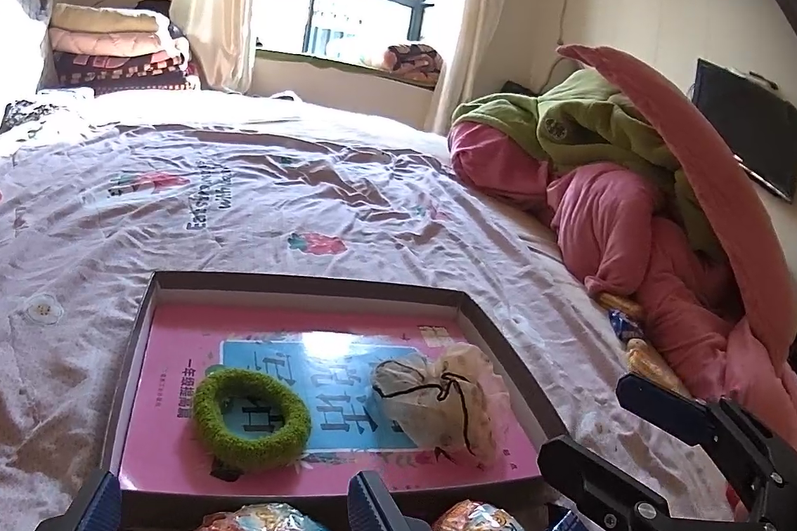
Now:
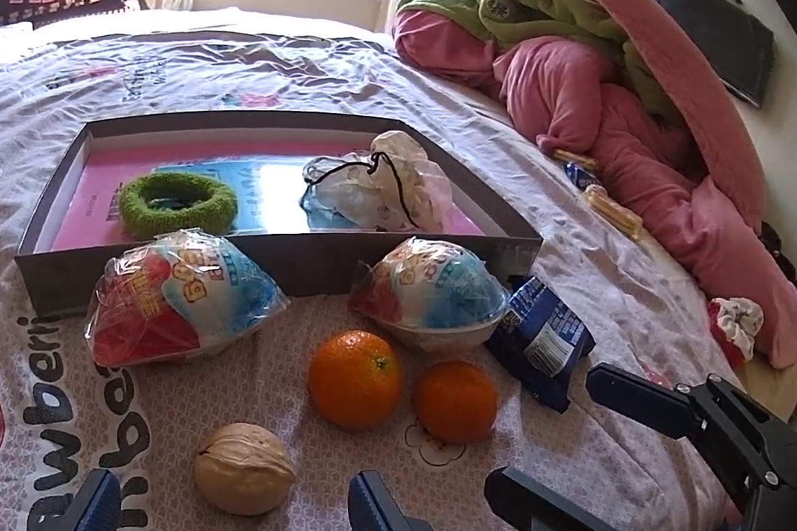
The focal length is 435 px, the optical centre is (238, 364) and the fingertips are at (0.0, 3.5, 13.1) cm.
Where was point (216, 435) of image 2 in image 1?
out of view
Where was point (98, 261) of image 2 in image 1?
[181, 504]
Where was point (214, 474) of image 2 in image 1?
out of view
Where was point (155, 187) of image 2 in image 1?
[228, 387]
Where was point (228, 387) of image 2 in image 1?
out of view
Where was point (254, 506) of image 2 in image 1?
out of view
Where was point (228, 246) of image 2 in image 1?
[310, 526]
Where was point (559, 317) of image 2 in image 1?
out of view
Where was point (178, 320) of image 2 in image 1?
out of view
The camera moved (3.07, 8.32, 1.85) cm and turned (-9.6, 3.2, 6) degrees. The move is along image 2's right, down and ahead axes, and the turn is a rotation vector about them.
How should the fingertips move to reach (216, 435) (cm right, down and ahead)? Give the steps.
Match in image 1: out of view, so can't triangulate
Depth ≈ 14.9 cm
Right of the camera = (x − centre x) × depth / focal length = (216 − 238) × 14.9 / 435 = -0.8 cm
Down from the camera = (y − centre y) × depth / focal length = (435 − 364) × 14.9 / 435 = 2.4 cm
Offset = (right, down, depth) − fingertips = (-0.8, 2.4, 14.9) − (0.0, 3.5, 13.1) = (-0.8, -1.1, 1.8) cm
Would the fingertips close on that exact spot? no
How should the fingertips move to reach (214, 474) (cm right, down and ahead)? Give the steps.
Match in image 1: out of view, so can't triangulate
Depth ≈ 13.8 cm
Right of the camera = (x − centre x) × depth / focal length = (214 − 238) × 13.8 / 435 = -0.8 cm
Down from the camera = (y − centre y) × depth / focal length = (474 − 364) × 13.8 / 435 = 3.5 cm
Offset = (right, down, depth) − fingertips = (-0.8, 3.5, 13.8) − (0.0, 3.5, 13.1) = (-0.8, 0.0, 0.7) cm
Would the fingertips close on that exact spot? maybe
